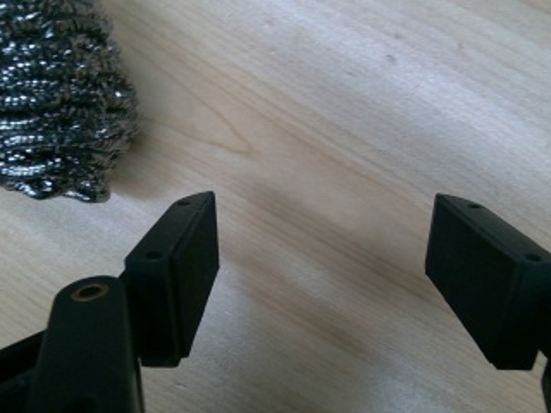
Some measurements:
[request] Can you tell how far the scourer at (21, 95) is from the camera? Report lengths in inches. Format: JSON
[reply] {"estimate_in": 3.3}
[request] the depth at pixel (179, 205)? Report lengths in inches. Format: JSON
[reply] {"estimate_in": 3.6}
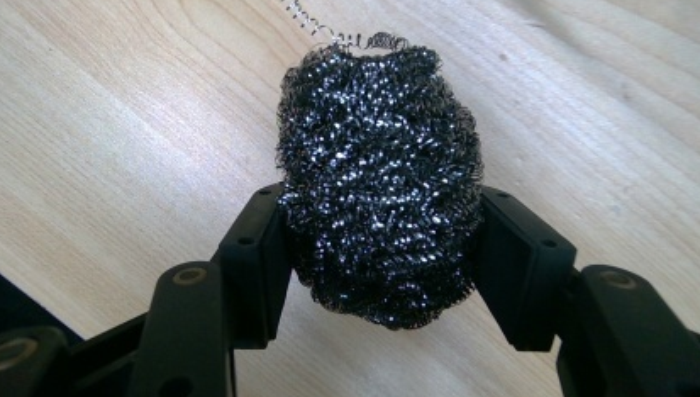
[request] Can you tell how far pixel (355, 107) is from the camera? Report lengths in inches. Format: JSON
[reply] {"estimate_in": 2.7}
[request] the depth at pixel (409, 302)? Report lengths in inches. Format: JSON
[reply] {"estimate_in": 2.9}
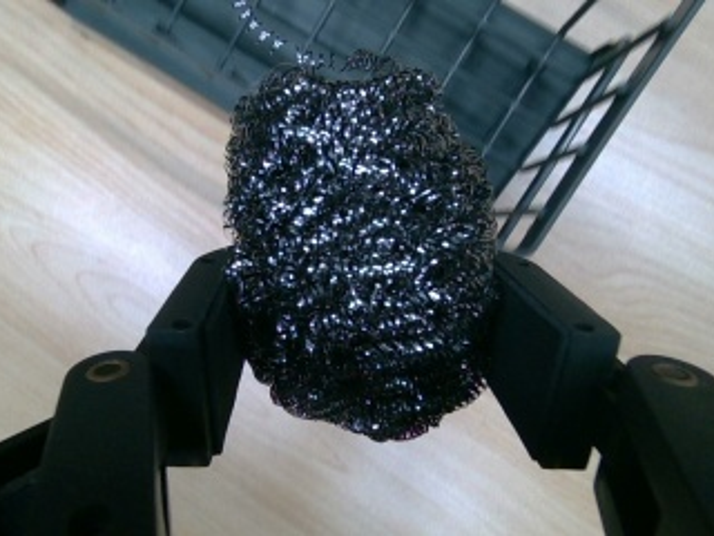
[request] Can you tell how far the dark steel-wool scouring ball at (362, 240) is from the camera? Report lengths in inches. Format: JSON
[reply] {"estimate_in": 2.7}
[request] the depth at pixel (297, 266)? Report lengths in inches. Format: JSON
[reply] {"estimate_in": 2.7}
